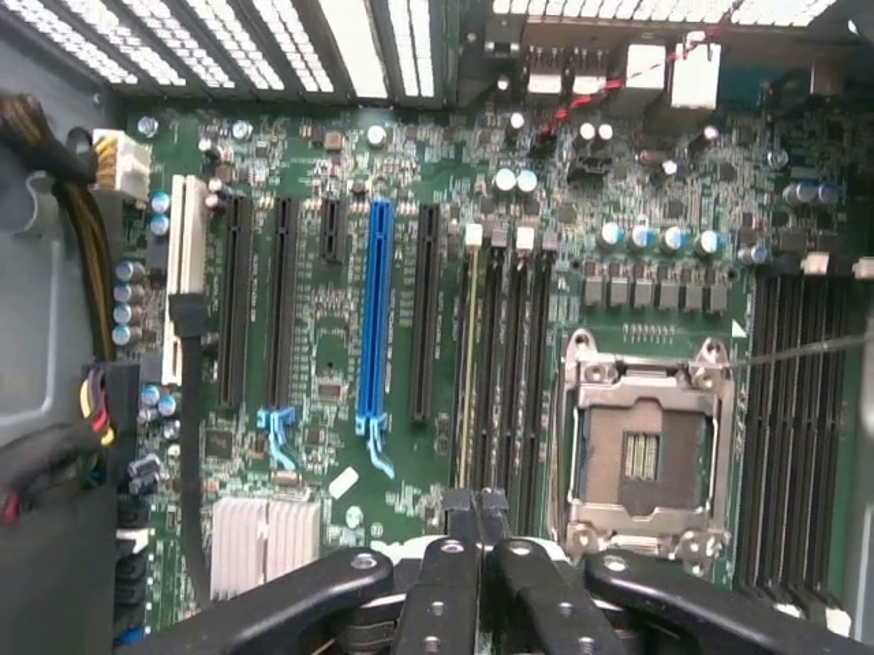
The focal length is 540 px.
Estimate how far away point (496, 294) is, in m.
0.23
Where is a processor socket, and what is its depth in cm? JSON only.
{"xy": [647, 419], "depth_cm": 22.7}
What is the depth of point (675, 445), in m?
0.23
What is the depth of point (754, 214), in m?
0.23
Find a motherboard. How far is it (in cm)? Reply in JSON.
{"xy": [520, 300], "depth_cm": 22.8}
